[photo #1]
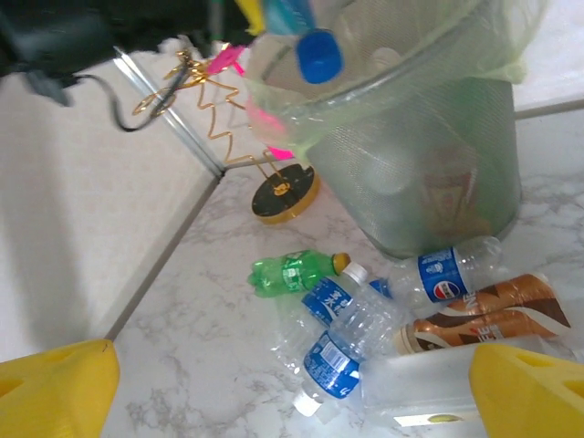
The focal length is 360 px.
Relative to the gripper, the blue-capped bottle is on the right.
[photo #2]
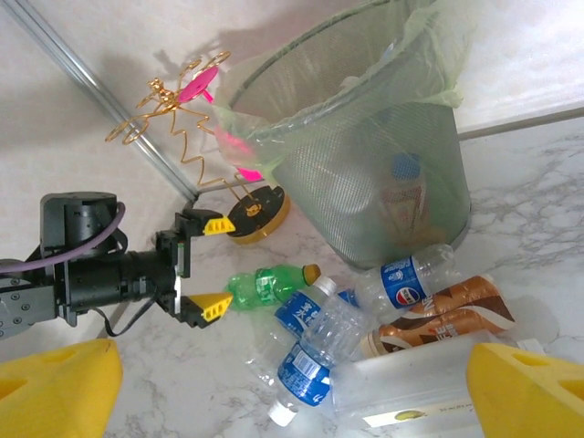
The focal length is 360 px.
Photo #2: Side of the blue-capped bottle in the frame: right.
